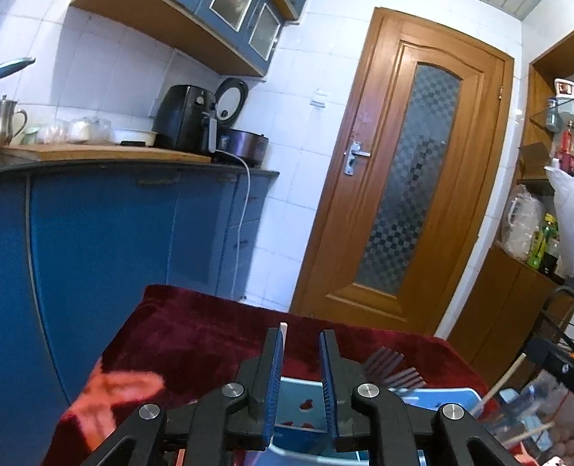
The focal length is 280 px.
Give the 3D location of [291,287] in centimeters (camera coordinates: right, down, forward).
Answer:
(2.5, 31.3, 157.4)

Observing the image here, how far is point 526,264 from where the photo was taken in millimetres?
781

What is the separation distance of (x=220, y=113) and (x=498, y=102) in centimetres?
150.2

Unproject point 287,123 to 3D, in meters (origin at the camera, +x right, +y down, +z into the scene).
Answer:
(-0.001, -0.602, 1.429)

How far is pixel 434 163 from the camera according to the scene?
1.234 m

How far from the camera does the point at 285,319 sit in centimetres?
44.2

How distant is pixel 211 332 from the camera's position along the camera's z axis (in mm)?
359

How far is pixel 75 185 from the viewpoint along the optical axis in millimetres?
425

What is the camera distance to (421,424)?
0.056 meters

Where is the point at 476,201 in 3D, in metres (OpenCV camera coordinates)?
(0.980, -0.197, 1.191)

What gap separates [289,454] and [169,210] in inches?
29.98

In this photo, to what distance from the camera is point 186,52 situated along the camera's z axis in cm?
109.5

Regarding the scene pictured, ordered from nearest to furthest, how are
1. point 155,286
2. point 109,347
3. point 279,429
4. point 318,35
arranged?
point 279,429, point 109,347, point 155,286, point 318,35

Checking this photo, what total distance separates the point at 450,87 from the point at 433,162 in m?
0.459

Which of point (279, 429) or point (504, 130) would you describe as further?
point (504, 130)

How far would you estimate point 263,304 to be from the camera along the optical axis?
164.3 cm

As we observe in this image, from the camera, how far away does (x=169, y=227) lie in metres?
0.787

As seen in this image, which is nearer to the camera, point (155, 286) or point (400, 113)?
point (155, 286)

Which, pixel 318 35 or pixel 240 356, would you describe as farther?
pixel 318 35

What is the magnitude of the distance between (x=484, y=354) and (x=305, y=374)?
94.7 cm

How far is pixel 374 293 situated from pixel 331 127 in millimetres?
919

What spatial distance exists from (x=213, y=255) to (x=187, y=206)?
33.2 cm

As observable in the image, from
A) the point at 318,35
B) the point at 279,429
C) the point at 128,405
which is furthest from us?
the point at 318,35
